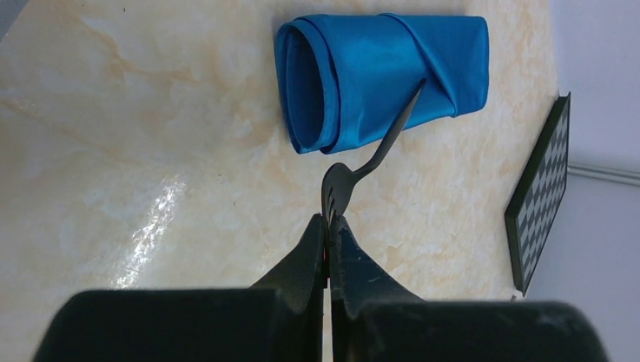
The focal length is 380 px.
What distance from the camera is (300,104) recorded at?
0.21 meters

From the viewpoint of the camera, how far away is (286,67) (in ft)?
0.68

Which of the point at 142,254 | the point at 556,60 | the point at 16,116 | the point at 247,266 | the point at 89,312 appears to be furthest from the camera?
the point at 556,60

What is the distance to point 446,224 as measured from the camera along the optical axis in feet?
1.47

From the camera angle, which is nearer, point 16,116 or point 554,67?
point 16,116

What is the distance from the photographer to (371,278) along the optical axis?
0.09 meters

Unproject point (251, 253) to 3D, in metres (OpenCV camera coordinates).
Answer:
(-0.041, 0.044, 0.229)

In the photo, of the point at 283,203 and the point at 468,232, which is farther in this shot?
the point at 468,232

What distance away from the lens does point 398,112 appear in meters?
0.27

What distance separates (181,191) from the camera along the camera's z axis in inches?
7.34

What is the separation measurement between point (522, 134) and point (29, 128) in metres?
0.64

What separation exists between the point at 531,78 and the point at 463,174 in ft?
0.83

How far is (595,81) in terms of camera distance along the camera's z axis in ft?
2.30

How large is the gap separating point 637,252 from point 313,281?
1153 mm

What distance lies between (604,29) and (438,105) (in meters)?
0.49

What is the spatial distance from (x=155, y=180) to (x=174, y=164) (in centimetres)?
1.1

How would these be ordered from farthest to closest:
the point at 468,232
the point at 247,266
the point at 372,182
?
the point at 468,232
the point at 372,182
the point at 247,266

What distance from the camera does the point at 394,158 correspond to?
0.33 meters

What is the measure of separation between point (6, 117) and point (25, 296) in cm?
6.9

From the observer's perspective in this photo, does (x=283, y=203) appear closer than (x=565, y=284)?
Yes

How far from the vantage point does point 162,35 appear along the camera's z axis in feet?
0.54

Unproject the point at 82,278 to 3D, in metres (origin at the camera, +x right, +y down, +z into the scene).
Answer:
(-0.101, 0.042, 0.162)

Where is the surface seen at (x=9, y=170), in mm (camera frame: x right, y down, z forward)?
(-111, -4, 136)
